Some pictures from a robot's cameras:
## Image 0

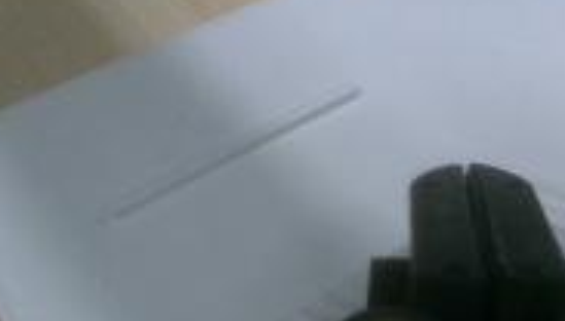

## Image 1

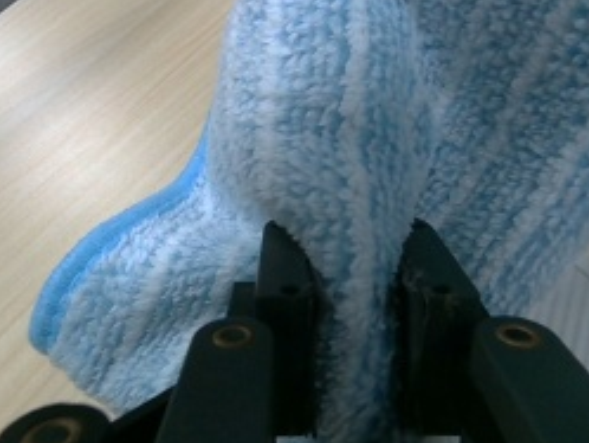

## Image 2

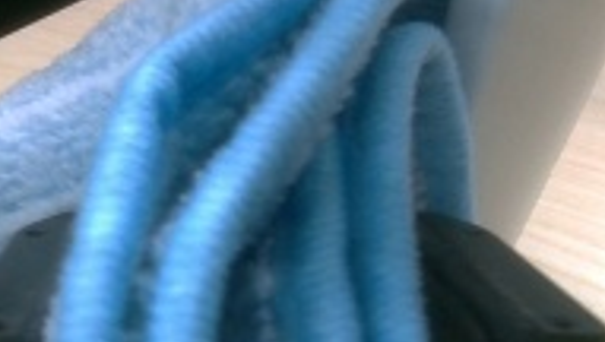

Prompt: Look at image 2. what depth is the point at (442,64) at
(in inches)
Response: 3.8 inches

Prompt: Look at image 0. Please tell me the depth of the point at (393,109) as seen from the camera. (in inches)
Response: 5.7 inches

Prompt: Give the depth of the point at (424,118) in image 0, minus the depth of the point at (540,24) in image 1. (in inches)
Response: 2.3 inches

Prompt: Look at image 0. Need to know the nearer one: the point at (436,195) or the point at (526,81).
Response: the point at (436,195)

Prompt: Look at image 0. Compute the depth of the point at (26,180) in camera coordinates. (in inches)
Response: 5.7 inches

